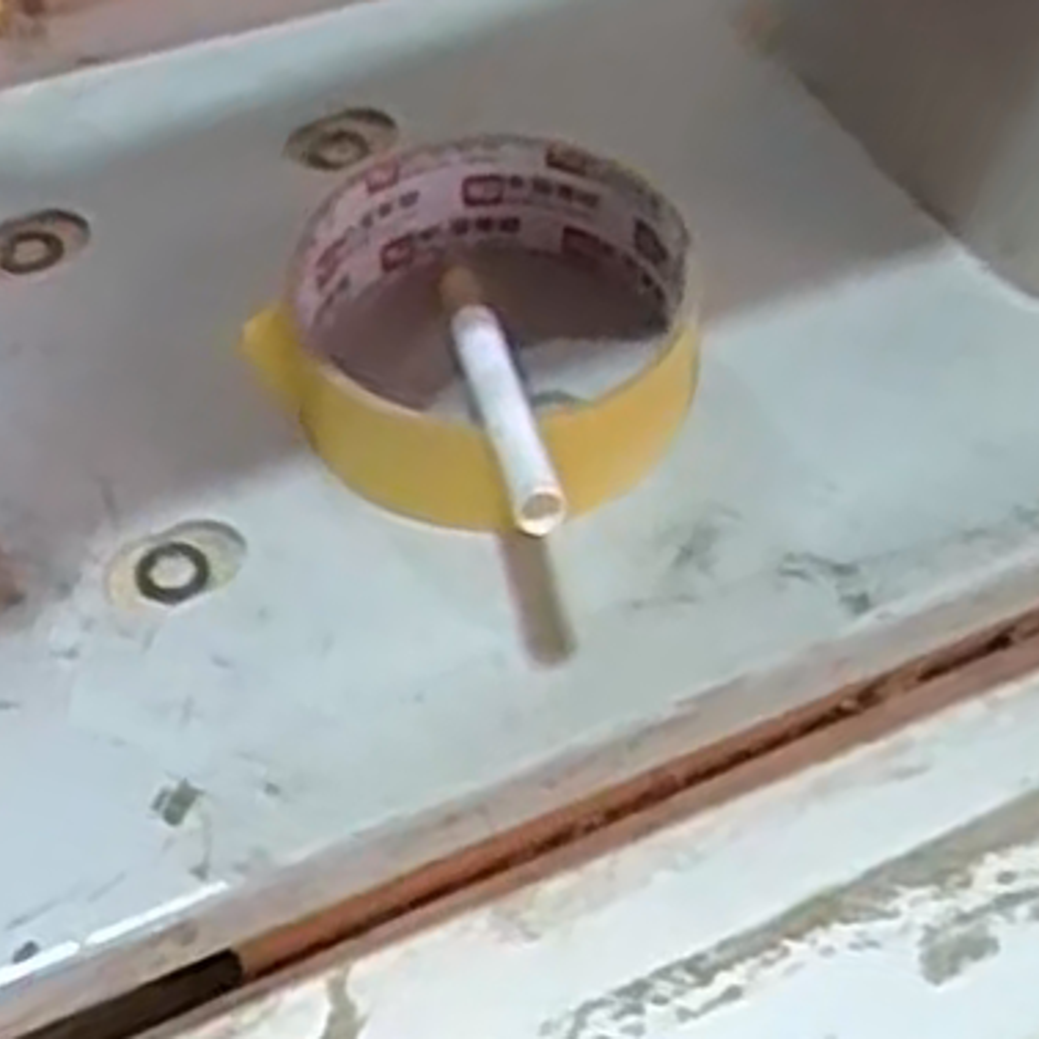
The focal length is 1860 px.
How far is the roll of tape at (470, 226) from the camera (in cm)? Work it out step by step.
Edges: (244, 331), (699, 334)
Actual span: about 9.1 cm
Span in the image = sqrt((699 - 244)^2 + (334 - 331)^2) = 455 px
Depth = focal length * actual span / span in the image = 1860 * 9.1 / 455 = 37.2 cm
